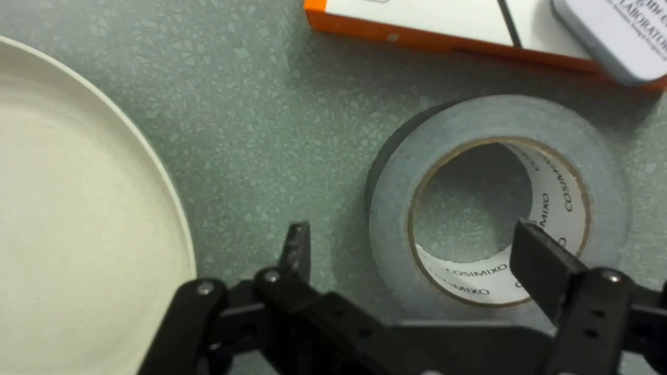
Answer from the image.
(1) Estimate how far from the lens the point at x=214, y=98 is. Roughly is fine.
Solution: In this image, the depth of the point at x=214, y=98 is roughly 22 cm.
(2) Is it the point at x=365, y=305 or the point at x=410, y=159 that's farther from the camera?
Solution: Comparing the point at x=365, y=305 with the point at x=410, y=159, the object at greater depth is the point at x=365, y=305.
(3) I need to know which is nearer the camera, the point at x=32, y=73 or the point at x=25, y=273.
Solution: Of the point at x=25, y=273 and the point at x=32, y=73, the one nearer the lens is the point at x=32, y=73.
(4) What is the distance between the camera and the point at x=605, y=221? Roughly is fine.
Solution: Measured from the camera, the point at x=605, y=221 is 17 cm away.
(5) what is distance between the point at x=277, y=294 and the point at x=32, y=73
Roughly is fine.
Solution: Measured in 3D, the distance from the point at x=277, y=294 to the point at x=32, y=73 is 20 cm.
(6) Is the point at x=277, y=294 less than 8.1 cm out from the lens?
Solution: no
